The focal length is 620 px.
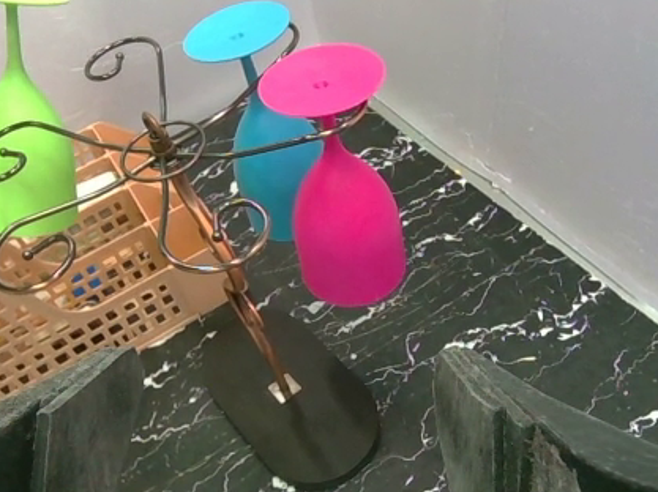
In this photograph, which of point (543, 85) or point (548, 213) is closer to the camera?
point (543, 85)

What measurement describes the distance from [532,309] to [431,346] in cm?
11.2

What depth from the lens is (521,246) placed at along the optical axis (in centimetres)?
69.8

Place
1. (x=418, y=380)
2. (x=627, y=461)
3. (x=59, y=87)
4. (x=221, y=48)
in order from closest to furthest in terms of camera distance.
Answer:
(x=627, y=461)
(x=221, y=48)
(x=418, y=380)
(x=59, y=87)

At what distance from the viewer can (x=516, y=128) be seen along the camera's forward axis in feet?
2.320

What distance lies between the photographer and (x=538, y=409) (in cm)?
9.9

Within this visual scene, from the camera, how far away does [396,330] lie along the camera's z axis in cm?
65.0

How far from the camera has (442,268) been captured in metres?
0.696

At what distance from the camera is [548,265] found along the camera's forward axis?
0.675m

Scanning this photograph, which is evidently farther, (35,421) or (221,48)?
(221,48)

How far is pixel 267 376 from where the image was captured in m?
0.617

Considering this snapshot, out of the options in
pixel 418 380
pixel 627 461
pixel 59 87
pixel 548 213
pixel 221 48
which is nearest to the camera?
pixel 627 461

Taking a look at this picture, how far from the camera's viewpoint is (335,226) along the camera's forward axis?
416 mm

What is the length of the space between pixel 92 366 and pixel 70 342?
559 millimetres

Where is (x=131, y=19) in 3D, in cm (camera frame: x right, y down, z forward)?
(-27.0, -30.9, 86.1)

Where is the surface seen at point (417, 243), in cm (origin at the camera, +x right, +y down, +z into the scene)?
(10.3, -0.2, 72.8)

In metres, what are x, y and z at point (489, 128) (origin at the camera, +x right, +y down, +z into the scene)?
(0.190, -0.138, 0.749)

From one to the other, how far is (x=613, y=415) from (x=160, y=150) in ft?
1.468

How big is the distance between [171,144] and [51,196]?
13.7 cm

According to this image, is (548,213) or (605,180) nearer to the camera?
(605,180)

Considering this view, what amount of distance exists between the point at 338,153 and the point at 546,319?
1.100ft

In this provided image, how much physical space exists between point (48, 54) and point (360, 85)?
62.8cm

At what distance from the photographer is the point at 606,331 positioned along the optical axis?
608 millimetres
